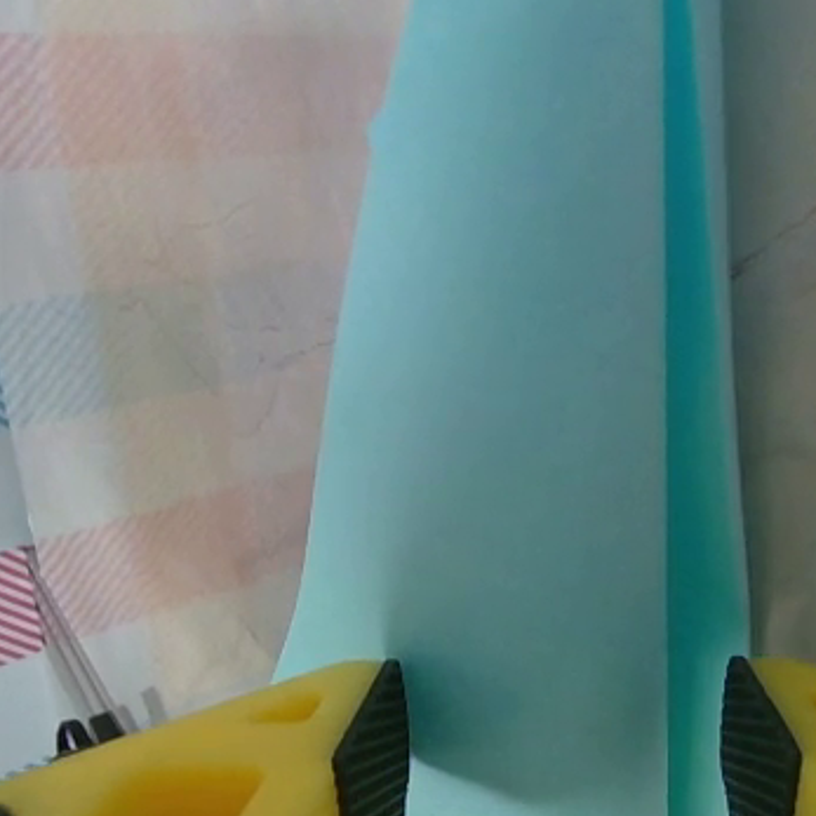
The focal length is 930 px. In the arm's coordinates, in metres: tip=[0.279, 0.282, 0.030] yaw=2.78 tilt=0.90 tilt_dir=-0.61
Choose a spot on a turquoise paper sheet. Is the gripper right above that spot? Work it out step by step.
Turquoise paper sheet: pixel (525, 534)
Going straight down, the gripper lands at: (563, 704)
Offset right in the picture: about 0.000 m
Offset up in the picture: about 0.020 m
Picture right, in the arm's axes = (cos(yaw), sin(yaw)) = (cos(2.78), sin(2.78)) = (-0.935, 0.354)
Picture up, in the arm's axes = (-sin(yaw), cos(yaw)) = (-0.354, -0.935)
Move = offset right * picture right + offset up * picture up = 0.000 * (-0.935, 0.354) + 0.020 * (-0.354, -0.935) = (-0.007, -0.019) m
Goal = tip + move = (0.279, 0.282) + (-0.007, -0.019) = (0.272, 0.263) m
Length of the move = sqrt((-0.007)^2 + (-0.019)^2) = 0.02025 m
Lined up (within 0.02 m)? 0.02025 >= 0.02, so no
